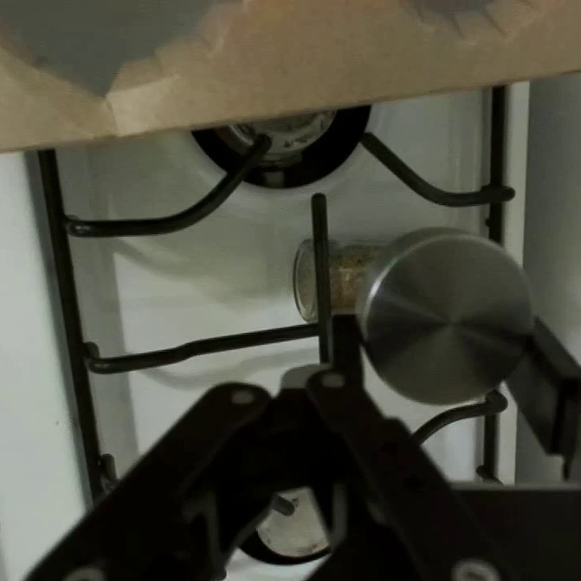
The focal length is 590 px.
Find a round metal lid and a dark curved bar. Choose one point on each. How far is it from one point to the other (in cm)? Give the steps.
Round metal lid: at (443, 305), depth ≈ 15.0 cm
Dark curved bar: at (84, 228), depth ≈ 23.6 cm
Gap across the image ≈ 12.9 cm
Depth gap = 23.6 - 15.0 = 8.6 cm
Total distance = √(gap across the image² + depth gap²) = √(12.9² + 8.6²) = 15.5 cm
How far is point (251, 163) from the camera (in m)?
0.251
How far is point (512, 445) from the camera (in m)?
0.370
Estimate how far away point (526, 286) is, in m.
0.152
